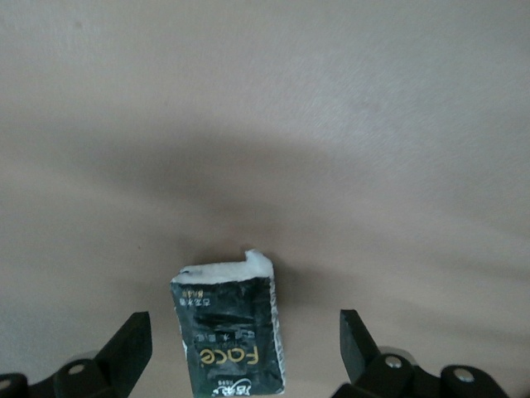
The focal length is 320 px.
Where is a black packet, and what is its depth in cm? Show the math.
Location: (225, 302)
Edges: (181, 332), (278, 320)
Size in pixels = √((278 - 181)² + (332 - 320)²) = 98 px
True size ≈ 5.1 cm
Depth = focal length × true size / size in pixels = 320 × 5.1 / 98 = 16.7 cm
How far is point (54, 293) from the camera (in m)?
0.199
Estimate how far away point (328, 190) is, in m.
0.176
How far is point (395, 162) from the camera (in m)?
0.172
